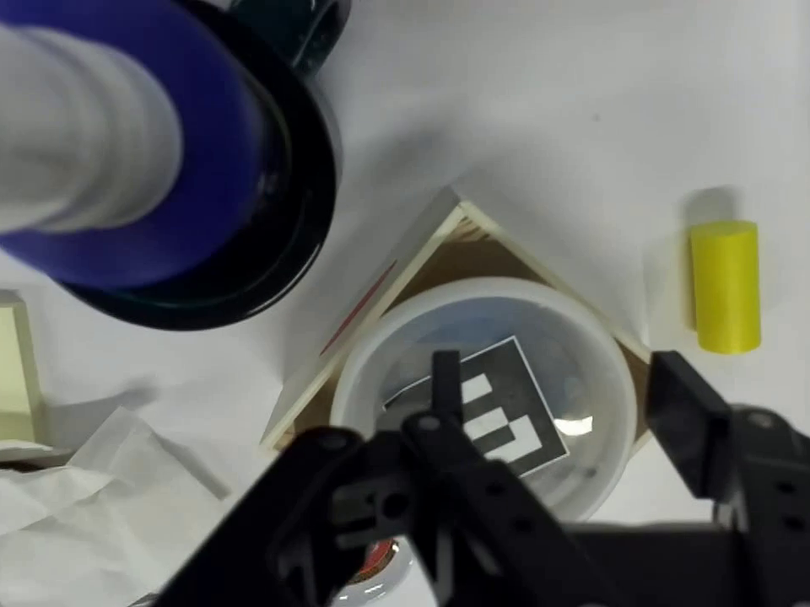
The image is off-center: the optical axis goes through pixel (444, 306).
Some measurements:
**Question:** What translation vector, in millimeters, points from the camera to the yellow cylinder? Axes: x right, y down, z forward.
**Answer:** (130, -32, 289)

